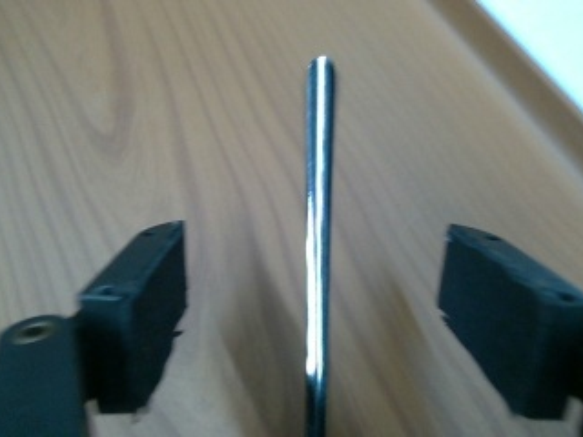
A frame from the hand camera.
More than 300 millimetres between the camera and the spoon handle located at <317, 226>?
No.
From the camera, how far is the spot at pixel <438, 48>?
It's roughly 15.4 centimetres from the lens.
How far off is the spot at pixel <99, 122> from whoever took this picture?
Somewhere near 14.8 centimetres.
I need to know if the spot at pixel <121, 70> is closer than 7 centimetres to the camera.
No.
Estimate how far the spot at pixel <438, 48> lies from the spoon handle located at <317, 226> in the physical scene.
Close to 8.7 centimetres.
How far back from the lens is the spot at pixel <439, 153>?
It's 13.9 centimetres away.
